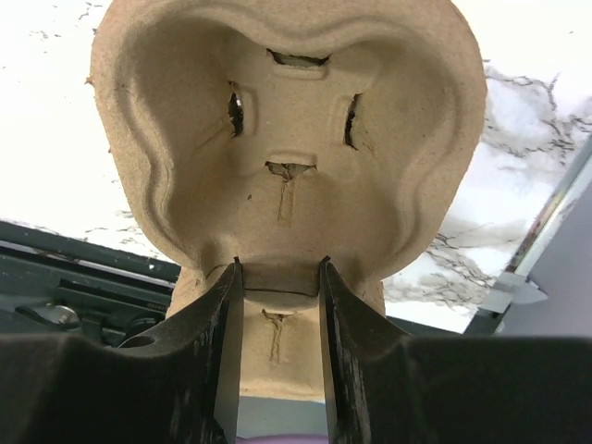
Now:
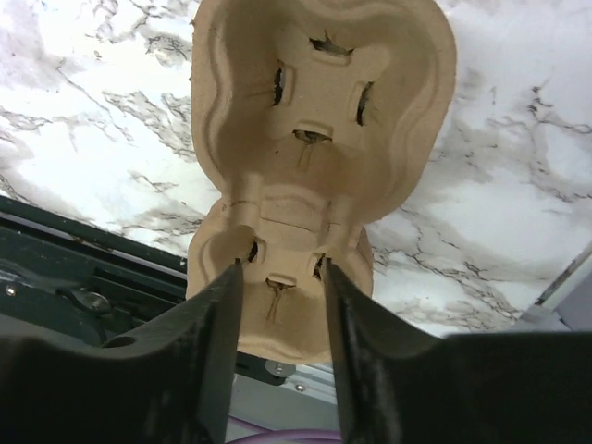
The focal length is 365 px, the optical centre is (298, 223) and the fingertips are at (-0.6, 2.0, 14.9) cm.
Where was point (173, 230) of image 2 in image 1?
[137, 229]
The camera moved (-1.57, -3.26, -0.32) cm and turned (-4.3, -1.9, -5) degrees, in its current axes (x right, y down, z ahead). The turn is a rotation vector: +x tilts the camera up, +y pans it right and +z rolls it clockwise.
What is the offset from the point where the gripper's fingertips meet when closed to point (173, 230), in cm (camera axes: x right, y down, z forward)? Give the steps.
Match in image 1: (137, 229)
Lens distortion: small
Without the rotation = (137, 229) rotated by (4.3, 1.9, 5) degrees = (152, 188)
Parallax in y = 188 - 230 = -42 px
Pixels from centre = 188 - 223 = -35 px
Depth = (focal length * move down - pixels from centre * move ahead) / parallax = (365 * (-3.26) - (-35) * (-0.32)) / (-42) = (-1189.9 - 11.2) / (-42) = -1201.1 / (-42) = 28.6 cm
Right of the camera = (x - centre x) * depth / focal length = (173 - 298) * 28.6 / 365 = -9.8 cm
Down from the camera = (y - centre y) * depth / focal length = (230 - 223) * 28.6 / 365 = 0.5 cm
Offset = (right, down, depth) - fingertips = (-9.8, 0.5, 28.6) - (-0.6, 2.0, 14.9) = (-9.2, -1.5, 13.7) cm
Between the fingers? no
